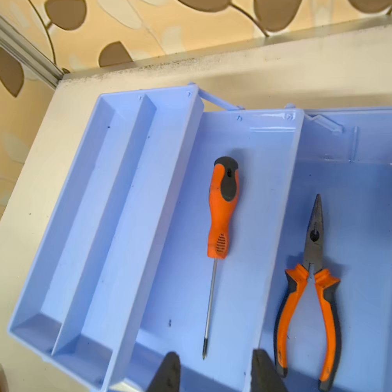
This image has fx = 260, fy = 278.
- Tell me the sideways offset of the orange screwdriver near (x=222, y=207) relative to the end effector. (in centimetres) Round it.
- right: 1 cm
- gripper pushed 6 cm where it points... still short of the orange screwdriver near (x=222, y=207)?
- yes
